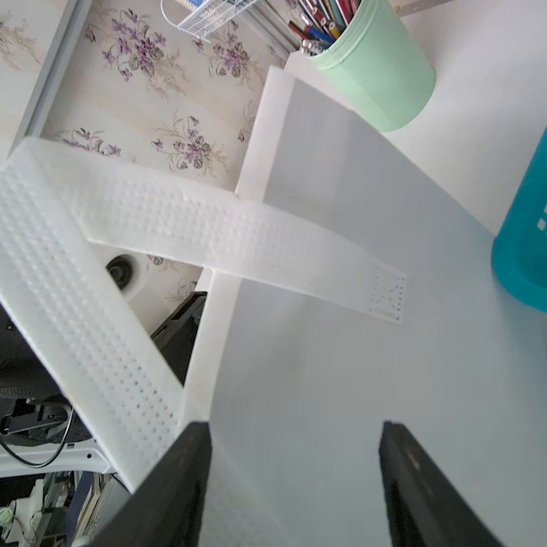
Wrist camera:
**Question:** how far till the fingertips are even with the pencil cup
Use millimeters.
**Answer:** 372 mm.

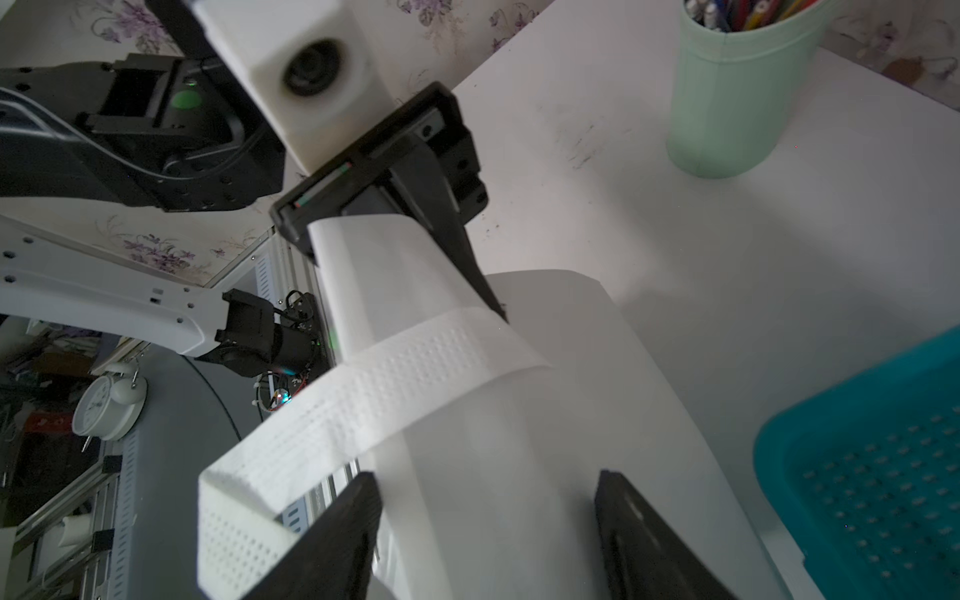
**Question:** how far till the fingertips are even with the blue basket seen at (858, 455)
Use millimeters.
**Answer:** 119 mm.

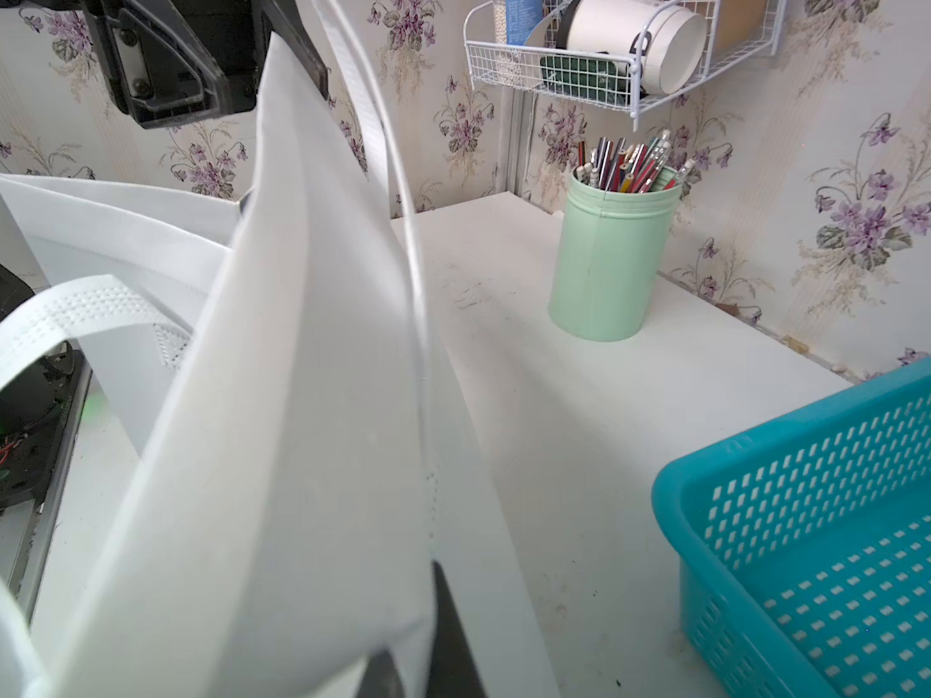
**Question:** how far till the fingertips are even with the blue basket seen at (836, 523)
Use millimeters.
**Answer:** 152 mm.

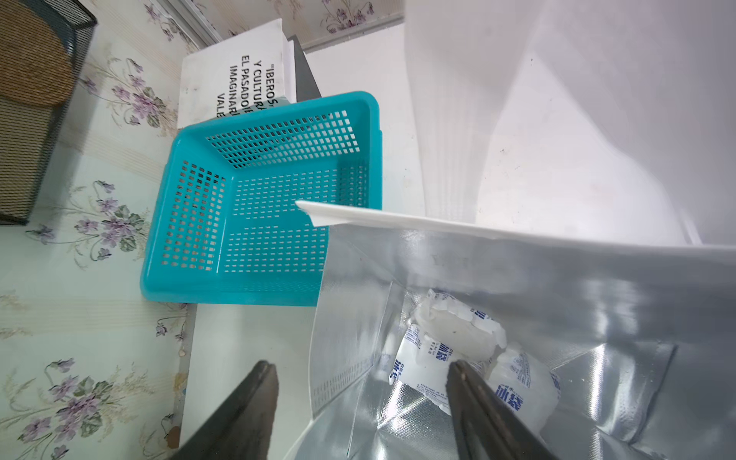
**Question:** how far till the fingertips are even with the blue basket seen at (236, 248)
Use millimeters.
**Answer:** 337 mm.

